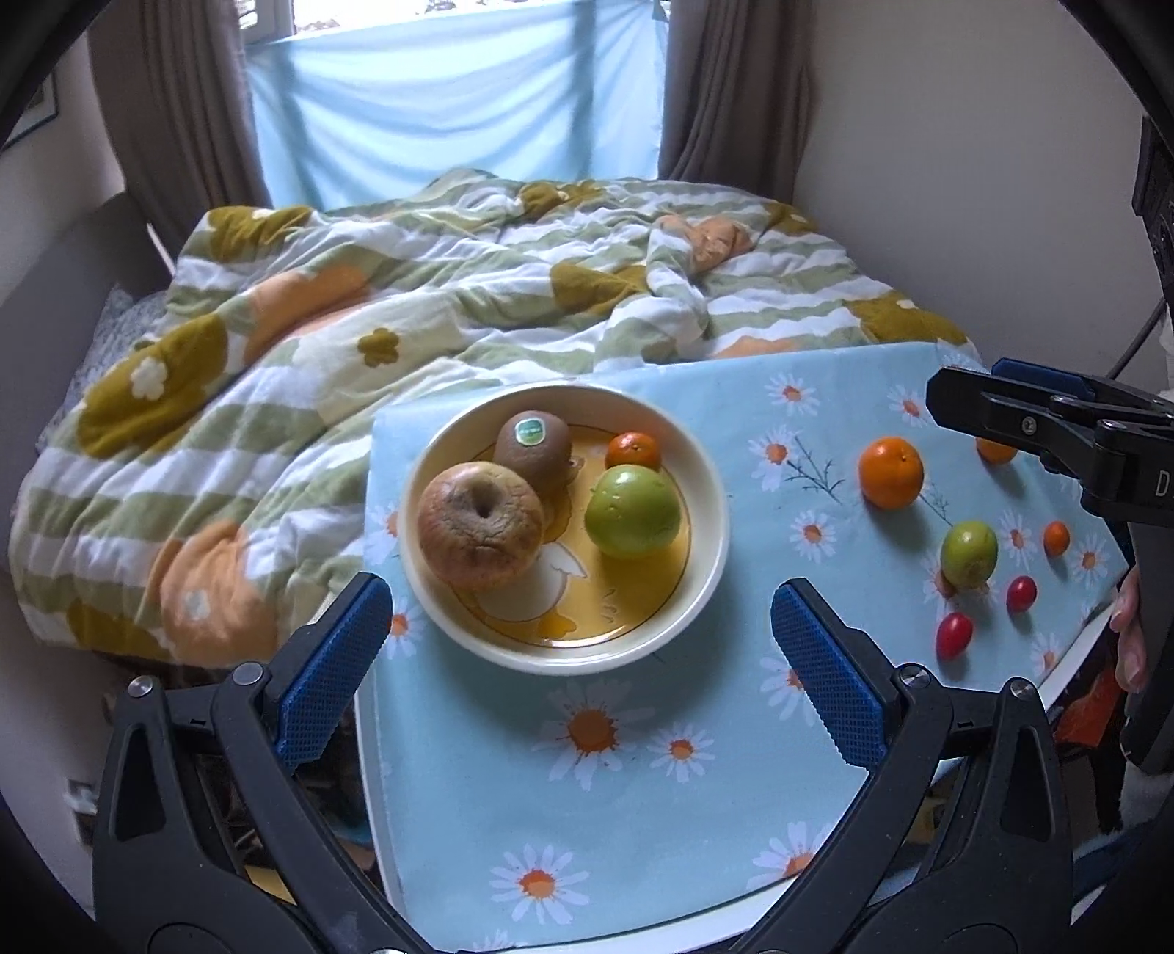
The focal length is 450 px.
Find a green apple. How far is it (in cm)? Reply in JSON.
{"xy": [632, 511], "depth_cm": 23.8}
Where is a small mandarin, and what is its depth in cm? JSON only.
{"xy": [634, 450], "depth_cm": 28.4}
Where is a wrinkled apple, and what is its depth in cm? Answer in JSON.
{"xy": [481, 525], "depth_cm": 22.0}
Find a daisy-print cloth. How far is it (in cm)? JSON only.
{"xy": [646, 792], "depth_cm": 19.0}
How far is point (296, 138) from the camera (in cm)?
93.8
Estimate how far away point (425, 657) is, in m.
0.234
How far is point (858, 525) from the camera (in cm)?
29.3
